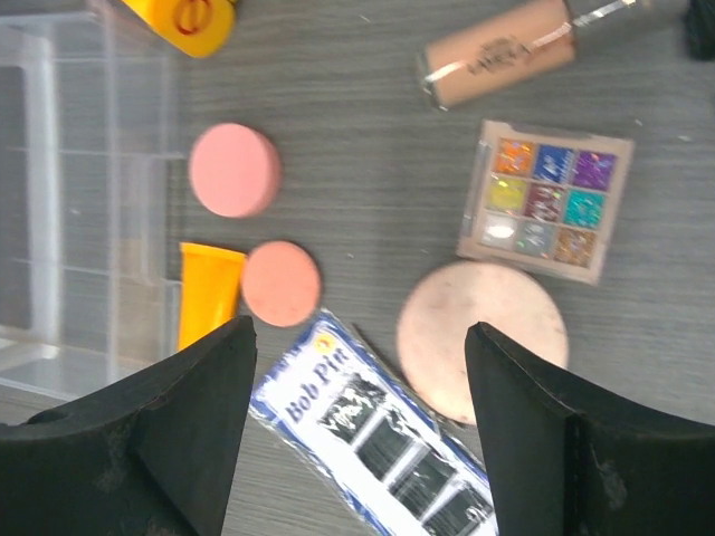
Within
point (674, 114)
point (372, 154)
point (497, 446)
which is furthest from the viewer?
point (372, 154)

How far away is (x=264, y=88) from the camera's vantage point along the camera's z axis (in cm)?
29.2

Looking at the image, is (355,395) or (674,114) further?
(355,395)

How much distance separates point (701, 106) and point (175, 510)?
26.2 centimetres

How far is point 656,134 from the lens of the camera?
0.743 ft

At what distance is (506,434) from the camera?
4.18 inches

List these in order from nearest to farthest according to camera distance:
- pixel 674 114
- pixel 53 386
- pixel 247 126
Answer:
pixel 674 114
pixel 247 126
pixel 53 386

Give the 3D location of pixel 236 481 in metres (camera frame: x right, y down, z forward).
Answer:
(-0.083, 0.147, 0.330)

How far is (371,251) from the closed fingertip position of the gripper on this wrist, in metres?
0.14

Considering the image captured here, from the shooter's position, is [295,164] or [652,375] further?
[295,164]

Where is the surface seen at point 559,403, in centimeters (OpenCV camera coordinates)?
(3.5, 2.3, 8.2)

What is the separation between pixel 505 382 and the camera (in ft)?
0.35

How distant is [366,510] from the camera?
0.30 metres

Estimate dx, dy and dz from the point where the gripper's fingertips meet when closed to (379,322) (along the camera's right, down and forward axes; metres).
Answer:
(0.012, 0.012, 0.134)

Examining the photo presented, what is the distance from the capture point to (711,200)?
222 millimetres

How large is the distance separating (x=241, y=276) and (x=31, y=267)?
0.19 m

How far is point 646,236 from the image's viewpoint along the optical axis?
0.23 metres

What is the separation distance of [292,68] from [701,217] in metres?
0.23

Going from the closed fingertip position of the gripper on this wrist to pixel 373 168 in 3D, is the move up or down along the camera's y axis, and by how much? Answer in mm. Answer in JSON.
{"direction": "up", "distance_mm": 77}

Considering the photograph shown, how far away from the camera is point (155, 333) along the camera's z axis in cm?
34.0

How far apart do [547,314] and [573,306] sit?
1.8 centimetres

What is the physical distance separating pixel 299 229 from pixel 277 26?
4.72 inches

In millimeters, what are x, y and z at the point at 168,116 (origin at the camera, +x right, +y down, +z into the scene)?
(-123, -98, 317)

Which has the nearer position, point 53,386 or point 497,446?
point 497,446

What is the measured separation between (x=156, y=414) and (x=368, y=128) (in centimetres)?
22.2

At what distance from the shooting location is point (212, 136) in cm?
28.9

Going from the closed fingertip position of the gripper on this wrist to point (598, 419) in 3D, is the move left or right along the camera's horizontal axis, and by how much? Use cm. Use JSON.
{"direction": "right", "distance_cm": 3.6}
